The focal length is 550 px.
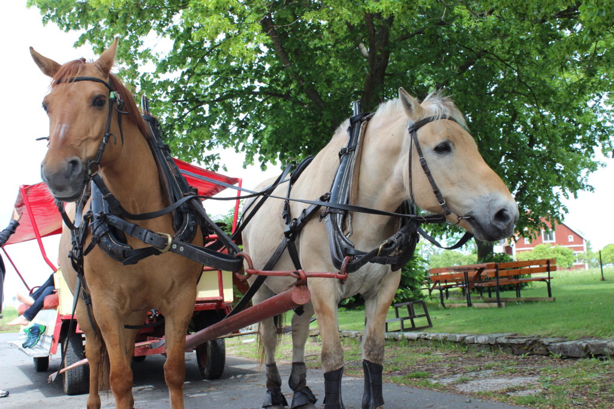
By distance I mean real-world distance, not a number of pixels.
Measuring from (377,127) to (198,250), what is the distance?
4.81ft

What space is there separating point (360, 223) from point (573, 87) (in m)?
8.66

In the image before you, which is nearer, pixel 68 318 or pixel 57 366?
pixel 68 318

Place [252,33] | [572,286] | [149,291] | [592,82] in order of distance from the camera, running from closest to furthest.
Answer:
[149,291] < [252,33] < [592,82] < [572,286]

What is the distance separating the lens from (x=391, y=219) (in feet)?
12.2

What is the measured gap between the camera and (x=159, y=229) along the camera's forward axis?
3.47 meters

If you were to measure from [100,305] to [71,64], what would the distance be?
1380 millimetres

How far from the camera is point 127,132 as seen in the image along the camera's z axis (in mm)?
3338

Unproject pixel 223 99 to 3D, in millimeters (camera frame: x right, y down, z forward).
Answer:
(-1849, -2332, 12148)

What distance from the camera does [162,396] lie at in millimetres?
6008

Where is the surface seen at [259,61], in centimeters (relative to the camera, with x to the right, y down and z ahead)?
(-104, -316, 1218)

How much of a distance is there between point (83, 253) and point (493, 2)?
325 inches

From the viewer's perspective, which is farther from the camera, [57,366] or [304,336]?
[57,366]

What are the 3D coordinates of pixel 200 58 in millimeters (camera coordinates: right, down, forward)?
(-2378, -3255, 12281)

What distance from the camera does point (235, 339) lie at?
12500mm

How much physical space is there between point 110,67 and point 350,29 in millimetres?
8647

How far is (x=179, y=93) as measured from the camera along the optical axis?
485 inches

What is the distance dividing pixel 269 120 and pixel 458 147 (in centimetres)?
852

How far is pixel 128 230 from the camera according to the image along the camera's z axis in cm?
323

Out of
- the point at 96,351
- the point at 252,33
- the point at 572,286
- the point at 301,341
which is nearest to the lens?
the point at 96,351

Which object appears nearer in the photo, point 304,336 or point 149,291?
point 149,291

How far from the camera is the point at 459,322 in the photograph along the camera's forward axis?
377 inches

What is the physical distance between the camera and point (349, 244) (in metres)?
3.44
